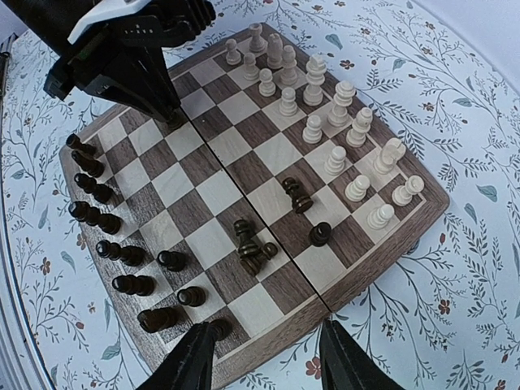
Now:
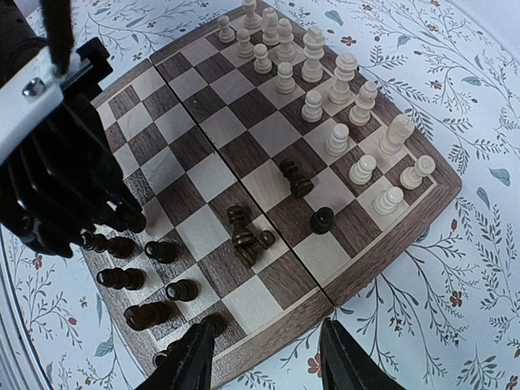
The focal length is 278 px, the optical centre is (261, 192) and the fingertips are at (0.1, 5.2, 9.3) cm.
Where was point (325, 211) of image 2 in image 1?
[323, 226]
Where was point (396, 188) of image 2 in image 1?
[388, 206]
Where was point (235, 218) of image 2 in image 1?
[241, 230]
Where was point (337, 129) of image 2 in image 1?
[335, 151]
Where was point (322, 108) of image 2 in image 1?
[321, 131]
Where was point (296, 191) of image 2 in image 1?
[297, 207]
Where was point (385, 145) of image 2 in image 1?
[379, 166]
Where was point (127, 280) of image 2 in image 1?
[140, 286]
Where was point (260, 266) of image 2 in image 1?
[263, 275]
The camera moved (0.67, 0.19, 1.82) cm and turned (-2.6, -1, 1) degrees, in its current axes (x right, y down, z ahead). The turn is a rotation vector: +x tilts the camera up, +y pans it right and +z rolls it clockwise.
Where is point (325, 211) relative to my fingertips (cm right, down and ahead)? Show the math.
In image 1: (323, 226)
Lens distortion: small
Corrected for the turn = (323, 226) rotated by (2.6, 1, -1) degrees = (328, 212)
Parallax in x = 328 - 325 = 3 px, too small to triangulate
Depth ≈ 17.2 cm
Right of the camera = (x - centre x) · depth / focal length = (325 - 261) · 17.2 / 278 = 4.0 cm
Down from the camera = (y - centre y) · depth / focal length = (211 - 192) · 17.2 / 278 = 1.2 cm
Offset = (right, down, depth) - fingertips = (4.0, 1.2, 17.2) - (0.1, 5.2, 9.3) = (3.9, -4.0, 7.9) cm
Between the fingers? no
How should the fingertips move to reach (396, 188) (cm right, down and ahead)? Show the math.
In image 1: (388, 206)
Lens distortion: too large to triangulate
Depth ≈ 16.1 cm
Right of the camera ≈ 8.6 cm
Down from the camera ≈ -0.3 cm
Offset = (right, down, depth) - fingertips = (8.6, -0.3, 16.1) - (0.1, 5.2, 9.3) = (8.5, -5.5, 6.8) cm
Between the fingers? no
